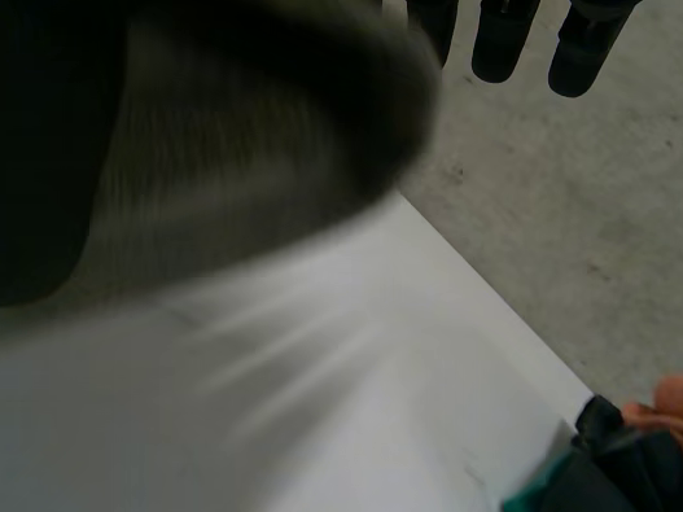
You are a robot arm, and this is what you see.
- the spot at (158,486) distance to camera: 18.0 cm
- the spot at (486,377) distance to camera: 44.0 cm
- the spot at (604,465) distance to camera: 27.0 cm
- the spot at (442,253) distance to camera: 63.4 cm
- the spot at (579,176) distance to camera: 61.9 cm
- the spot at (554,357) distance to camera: 64.6 cm
